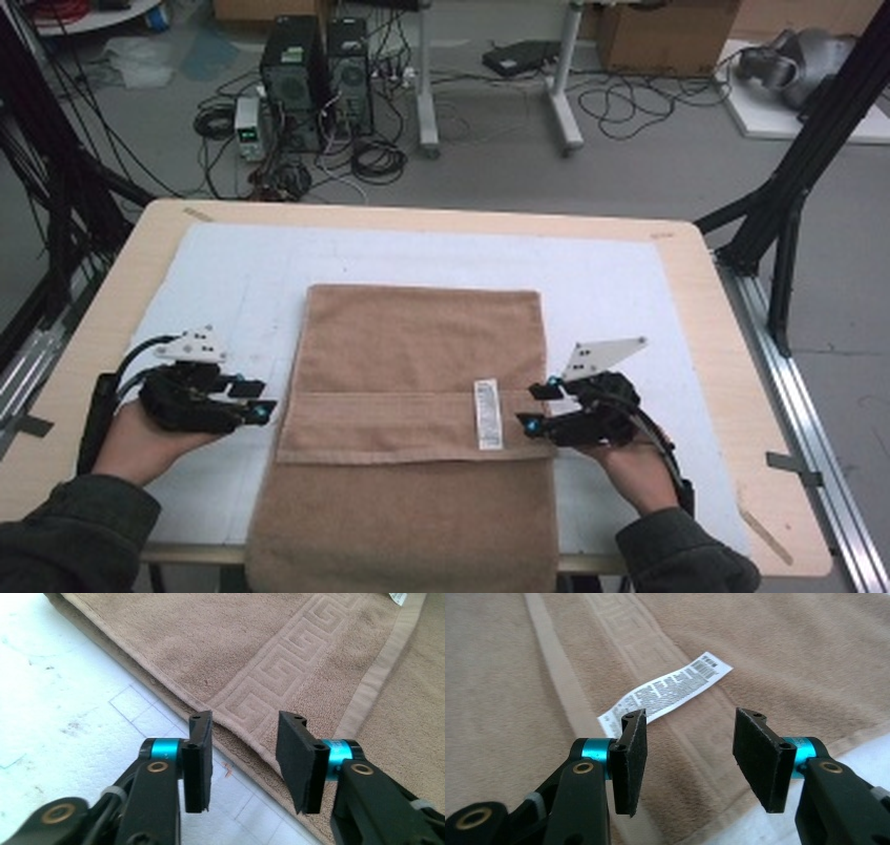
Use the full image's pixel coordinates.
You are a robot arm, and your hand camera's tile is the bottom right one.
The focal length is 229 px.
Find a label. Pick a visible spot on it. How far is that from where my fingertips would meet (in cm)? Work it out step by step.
Where the fingertips would meet: at (685, 731), depth: about 11.2 cm
Label: at (664, 692), depth: about 17.0 cm
Ahead = object depth - fingertip depth = 17.0 - 11.2 = 5.8 cm
Right of the fingertips: about -1.1 cm
Down from the fingertips: about -2.6 cm
Distance = sqrt(ahead^2 + right^2 + down^2) = sqrt(5.8^2 + (-1.1)^2 + (-2.6)^2) = 6.5 cm
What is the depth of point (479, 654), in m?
0.211
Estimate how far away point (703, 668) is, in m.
0.180
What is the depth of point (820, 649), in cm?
18.1
